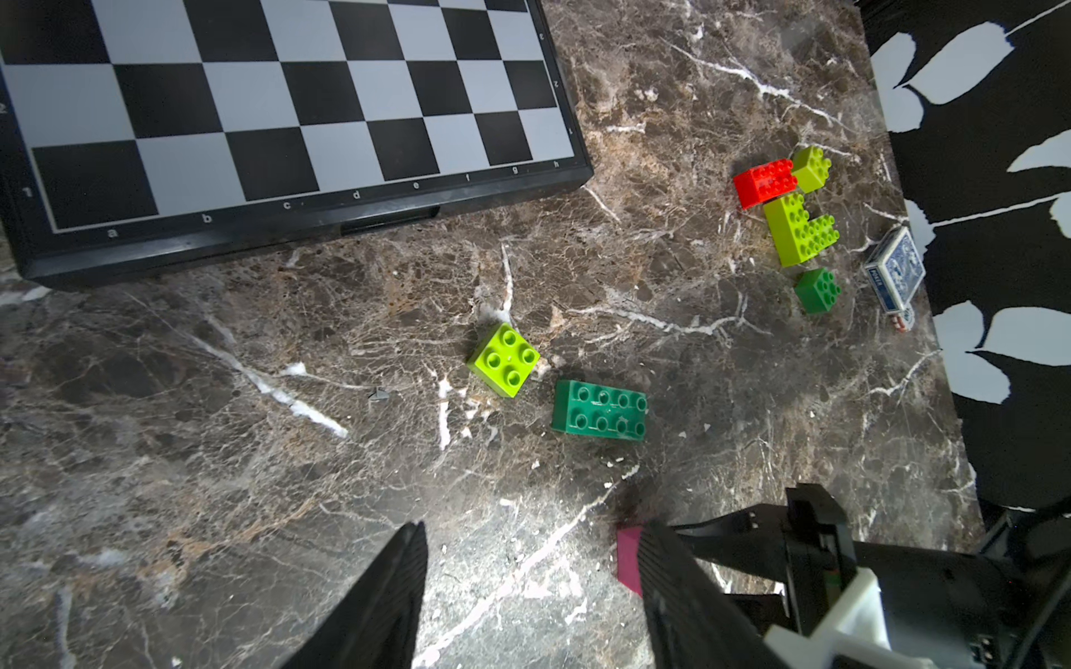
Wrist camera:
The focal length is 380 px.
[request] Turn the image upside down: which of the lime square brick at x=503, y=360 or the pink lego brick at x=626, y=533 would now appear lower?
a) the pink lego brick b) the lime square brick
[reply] b)
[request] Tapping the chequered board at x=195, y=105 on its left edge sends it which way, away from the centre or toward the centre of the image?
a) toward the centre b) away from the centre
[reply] a)
